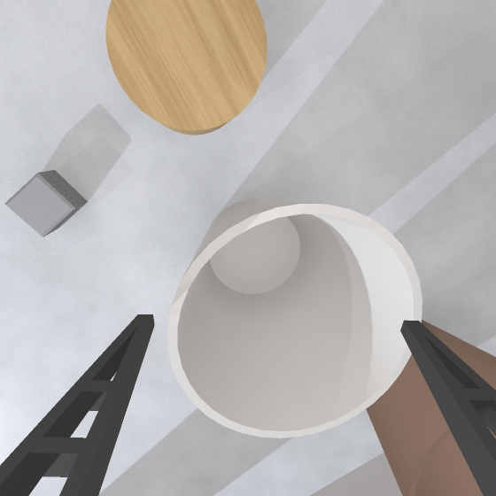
Operator: how much the gripper must go left-right, up-down and front-back for touching the cylinder? (in inches) Count right and down and forward as positive.
Robot: (-1.2, -2.6, +2.3)
Operator: What's nearer the fingertips, the cube or the cup at pixel (425, 427)?
Robot: cup
Operator: How far would my fingertips travel in a straight line to get to the cup at pixel (291, 317)? (in inches)
Robot: 3.0
Operator: Forward gap along the tool axis between gripper tips and the point at (267, 286)? (in inches)
Robot: 3.4
Operator: What forward advance puts the fingertips level with the point at (449, 440)? (in inches)
Robot: 1.8
Operator: From the gripper's perspective, how far above or below its aim is the point at (477, 129)? (in inches) Positive means down.
Robot: -1.2
Operator: The gripper needs to line up with the point at (449, 440); what side-to-side move does that take? (in inches) Use signs: + is right.
Robot: +4.4
